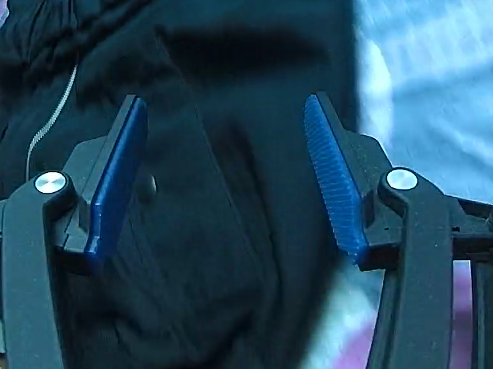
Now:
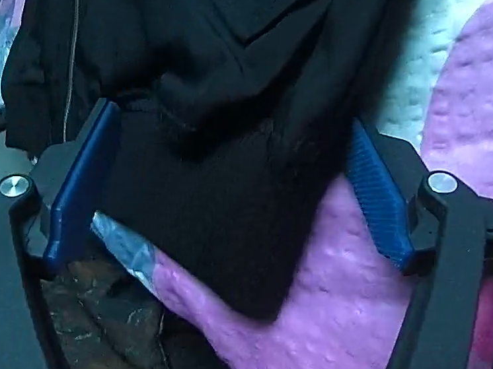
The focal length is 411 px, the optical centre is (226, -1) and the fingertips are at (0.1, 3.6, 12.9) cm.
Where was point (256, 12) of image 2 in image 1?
[191, 304]
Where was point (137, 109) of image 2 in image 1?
[100, 336]
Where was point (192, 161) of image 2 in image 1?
out of view
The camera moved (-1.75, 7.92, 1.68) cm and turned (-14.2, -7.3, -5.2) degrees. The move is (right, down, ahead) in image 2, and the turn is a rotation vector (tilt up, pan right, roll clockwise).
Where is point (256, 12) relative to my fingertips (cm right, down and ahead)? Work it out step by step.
Match in image 1: (191, 304)
Lens distortion: too large to triangulate
Depth ~ 14.1 cm
Right of the camera = (x - centre x) * depth / focal length = (256 - 226) * 14.1 / 411 = 1.0 cm
Down from the camera = (y - centre y) * depth / focal length = (12 - (-1)) * 14.1 / 411 = 0.4 cm
Offset = (right, down, depth) - fingertips = (1.0, 0.4, 14.1) - (0.1, 3.6, 12.9) = (0.9, -3.2, 1.2) cm
Between the fingers? no
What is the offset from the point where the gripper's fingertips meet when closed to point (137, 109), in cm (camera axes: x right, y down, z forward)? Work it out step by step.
Match in image 1: (100, 336)
Lens distortion: too large to triangulate
Depth ~ 19.3 cm
Right of the camera ~ -4.4 cm
Down from the camera ~ 5.4 cm
Offset = (right, down, depth) - fingertips = (-4.4, 5.4, 19.3) - (0.1, 3.6, 12.9) = (-4.5, 1.8, 6.4) cm
Between the fingers? no
